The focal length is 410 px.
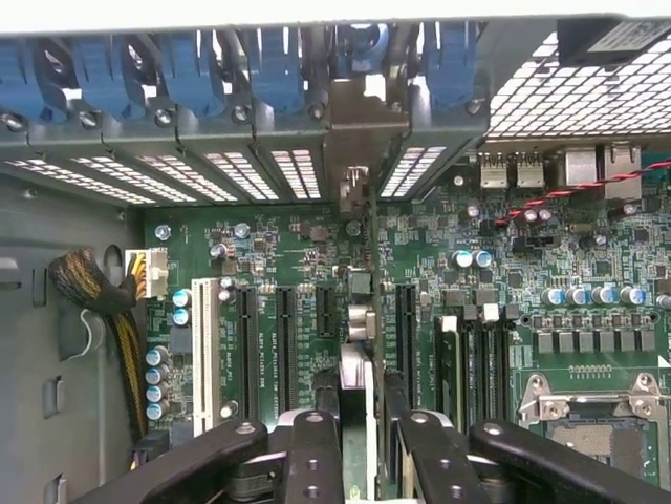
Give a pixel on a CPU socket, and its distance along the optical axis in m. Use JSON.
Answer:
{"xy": [592, 411], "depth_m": 0.209}

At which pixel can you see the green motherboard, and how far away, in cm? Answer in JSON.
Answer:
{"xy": [263, 236], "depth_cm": 21.7}

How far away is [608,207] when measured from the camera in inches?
8.32

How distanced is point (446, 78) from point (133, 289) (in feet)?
0.481

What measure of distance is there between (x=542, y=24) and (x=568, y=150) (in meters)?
0.111

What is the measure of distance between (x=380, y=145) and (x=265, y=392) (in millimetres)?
145

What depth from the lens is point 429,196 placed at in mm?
216

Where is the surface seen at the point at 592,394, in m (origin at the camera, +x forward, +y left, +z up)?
(0.210, -0.133, -0.071)

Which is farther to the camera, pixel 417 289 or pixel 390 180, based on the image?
pixel 417 289

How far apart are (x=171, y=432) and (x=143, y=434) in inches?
0.55

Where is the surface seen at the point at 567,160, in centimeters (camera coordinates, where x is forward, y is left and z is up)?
(18.8, -10.7, 4.5)

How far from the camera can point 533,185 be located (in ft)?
0.655

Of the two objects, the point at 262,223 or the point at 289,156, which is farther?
the point at 262,223

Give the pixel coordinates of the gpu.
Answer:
[359, 316]

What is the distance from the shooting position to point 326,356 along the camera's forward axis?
8.41 inches

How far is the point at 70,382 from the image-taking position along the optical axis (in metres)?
0.167

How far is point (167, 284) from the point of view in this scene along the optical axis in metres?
0.214

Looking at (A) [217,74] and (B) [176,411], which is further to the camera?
(B) [176,411]

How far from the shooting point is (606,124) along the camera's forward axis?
0.166 metres

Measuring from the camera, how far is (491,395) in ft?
0.692
